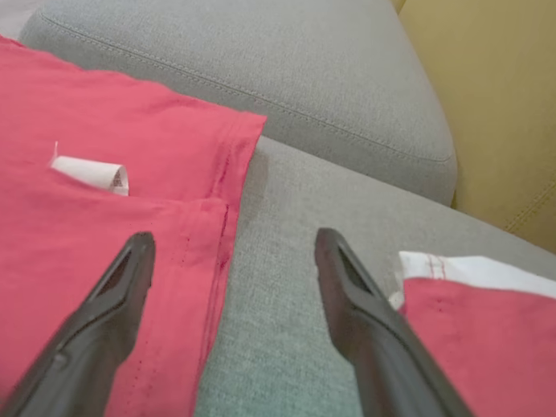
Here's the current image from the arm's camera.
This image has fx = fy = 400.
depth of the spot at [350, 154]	43.8 cm
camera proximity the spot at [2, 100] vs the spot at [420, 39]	the spot at [2, 100]
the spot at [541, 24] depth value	49.1 cm
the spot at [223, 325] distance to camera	14.6 cm
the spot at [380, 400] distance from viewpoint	6.9 cm
